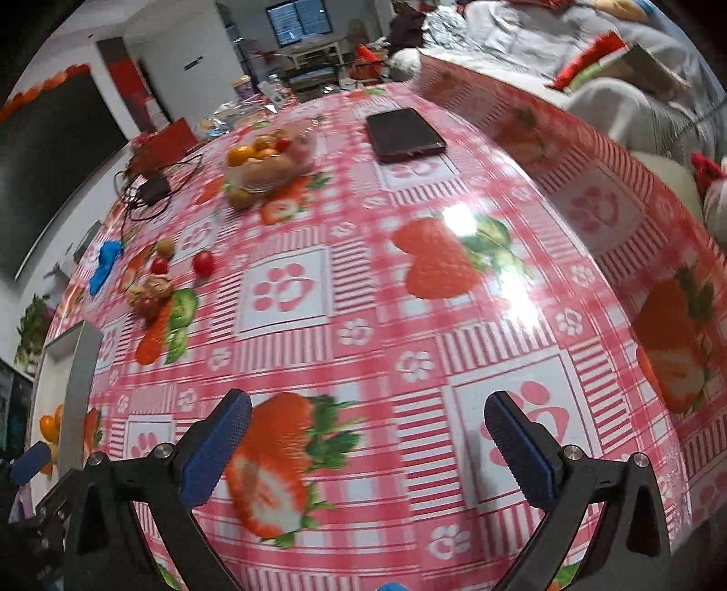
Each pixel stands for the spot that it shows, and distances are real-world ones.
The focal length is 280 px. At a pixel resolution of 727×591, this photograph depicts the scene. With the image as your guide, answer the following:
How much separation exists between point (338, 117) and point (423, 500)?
0.509m

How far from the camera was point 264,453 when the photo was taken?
0.133m

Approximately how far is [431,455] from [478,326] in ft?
0.245

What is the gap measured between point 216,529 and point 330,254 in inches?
8.05

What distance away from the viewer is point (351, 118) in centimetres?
37.6

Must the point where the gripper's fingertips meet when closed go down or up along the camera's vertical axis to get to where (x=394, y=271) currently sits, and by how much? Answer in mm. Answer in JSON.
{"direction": "up", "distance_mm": 62}

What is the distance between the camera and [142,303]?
206mm

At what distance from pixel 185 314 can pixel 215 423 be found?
0.169 meters

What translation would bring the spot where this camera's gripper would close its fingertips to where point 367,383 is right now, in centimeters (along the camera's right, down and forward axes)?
(-0.1, 0.2, 1.7)

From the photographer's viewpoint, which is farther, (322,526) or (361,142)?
(361,142)

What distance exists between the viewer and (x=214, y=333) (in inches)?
7.42

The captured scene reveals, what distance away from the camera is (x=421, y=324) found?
158 mm

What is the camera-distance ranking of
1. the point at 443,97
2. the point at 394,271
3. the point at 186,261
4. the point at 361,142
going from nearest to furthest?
the point at 394,271, the point at 186,261, the point at 361,142, the point at 443,97

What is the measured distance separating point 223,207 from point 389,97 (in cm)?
37.3

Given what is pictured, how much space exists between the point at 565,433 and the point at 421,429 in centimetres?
7.6

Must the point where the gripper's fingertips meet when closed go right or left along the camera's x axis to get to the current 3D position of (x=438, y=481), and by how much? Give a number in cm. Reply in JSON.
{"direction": "right", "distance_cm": 3.2}

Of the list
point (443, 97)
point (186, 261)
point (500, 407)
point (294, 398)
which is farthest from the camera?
point (443, 97)

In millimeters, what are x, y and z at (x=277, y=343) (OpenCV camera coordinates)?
(-56, 21, 170)

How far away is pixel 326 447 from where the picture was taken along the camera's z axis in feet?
0.427

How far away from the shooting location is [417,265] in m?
0.182

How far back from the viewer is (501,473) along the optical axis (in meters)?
0.105

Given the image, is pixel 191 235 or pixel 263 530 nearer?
pixel 263 530

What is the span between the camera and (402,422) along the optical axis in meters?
0.131

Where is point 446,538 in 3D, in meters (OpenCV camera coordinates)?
(0.037, 0.104, 0.093)

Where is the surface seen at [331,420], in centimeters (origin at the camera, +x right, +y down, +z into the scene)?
(-1.8, 5.8, 13.8)

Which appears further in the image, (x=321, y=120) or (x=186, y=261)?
(x=321, y=120)

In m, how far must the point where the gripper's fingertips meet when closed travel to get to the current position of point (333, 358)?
0.036
